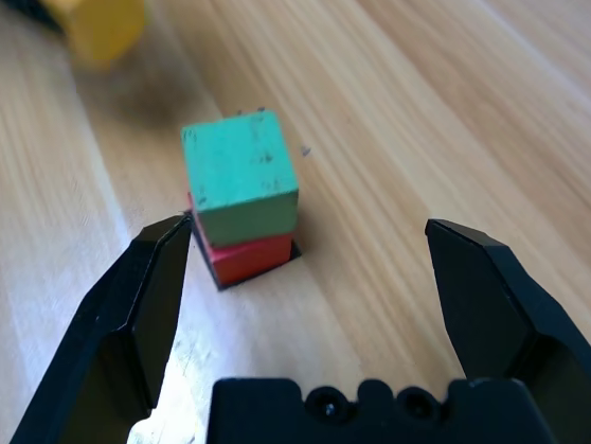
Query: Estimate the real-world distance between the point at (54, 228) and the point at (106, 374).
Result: ~19.3 centimeters
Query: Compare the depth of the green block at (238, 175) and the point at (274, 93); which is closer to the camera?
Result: The green block at (238, 175)
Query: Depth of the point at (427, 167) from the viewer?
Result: ~26.4 centimeters
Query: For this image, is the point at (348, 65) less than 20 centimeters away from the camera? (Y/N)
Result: N
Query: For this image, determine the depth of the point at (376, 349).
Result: ~21.4 centimeters
